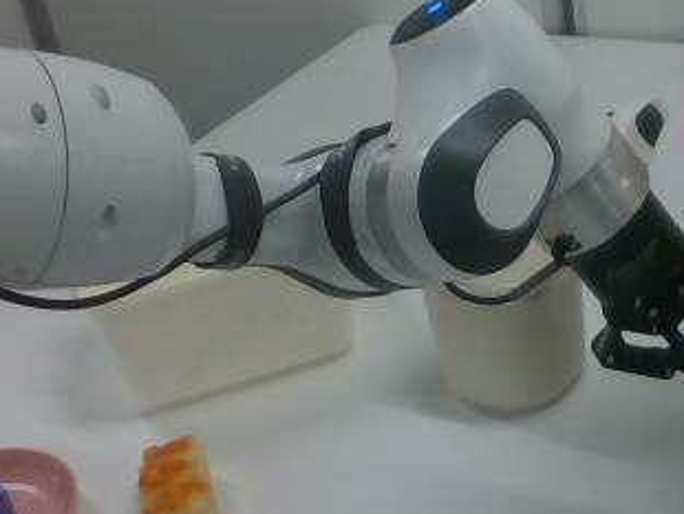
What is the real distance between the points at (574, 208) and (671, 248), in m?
0.084
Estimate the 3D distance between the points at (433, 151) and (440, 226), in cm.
4.2
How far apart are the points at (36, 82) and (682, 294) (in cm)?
47.1
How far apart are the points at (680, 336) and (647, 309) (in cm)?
3.5
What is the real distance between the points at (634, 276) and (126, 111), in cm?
38.0
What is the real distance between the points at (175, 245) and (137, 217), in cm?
3.8
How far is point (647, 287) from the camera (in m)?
0.886
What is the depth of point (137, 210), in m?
0.602
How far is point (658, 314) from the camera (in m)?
0.918
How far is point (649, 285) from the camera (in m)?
0.885
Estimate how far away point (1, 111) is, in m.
0.560
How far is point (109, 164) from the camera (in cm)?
58.8
